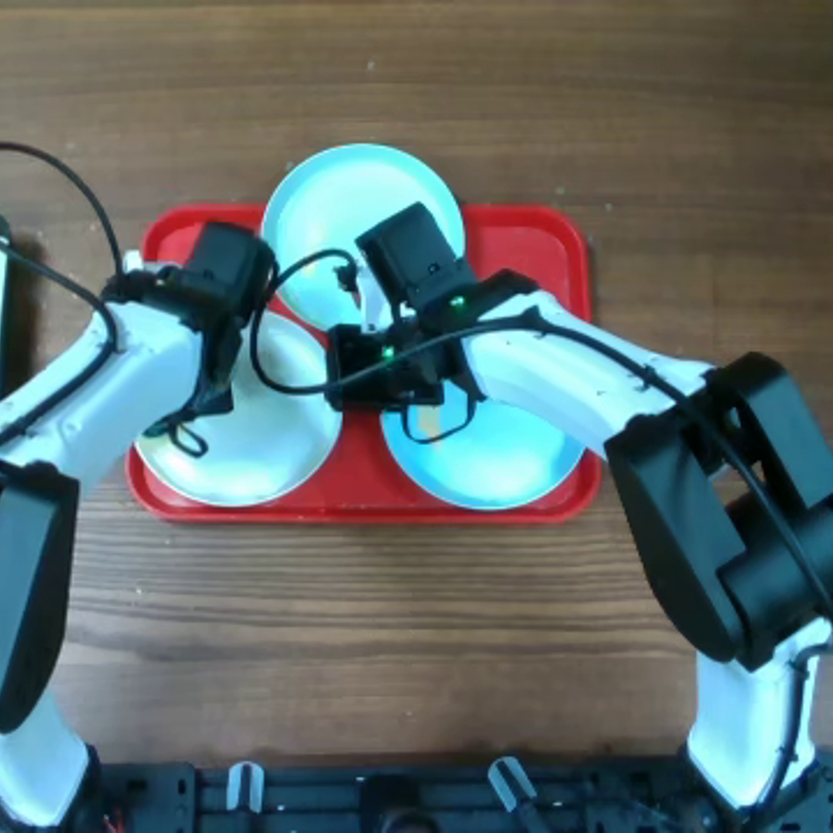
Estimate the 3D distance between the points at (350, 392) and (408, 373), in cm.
5.3
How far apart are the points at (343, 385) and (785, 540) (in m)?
0.393
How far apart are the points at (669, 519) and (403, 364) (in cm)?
34.1
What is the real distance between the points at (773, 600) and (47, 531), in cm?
33.5
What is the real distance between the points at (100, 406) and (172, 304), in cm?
12.4
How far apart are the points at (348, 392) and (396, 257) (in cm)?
12.7
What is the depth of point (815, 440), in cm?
50.2
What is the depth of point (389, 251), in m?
0.751
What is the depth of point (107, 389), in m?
0.545
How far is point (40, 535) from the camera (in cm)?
45.1
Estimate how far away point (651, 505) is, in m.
0.493
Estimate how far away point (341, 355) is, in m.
0.828
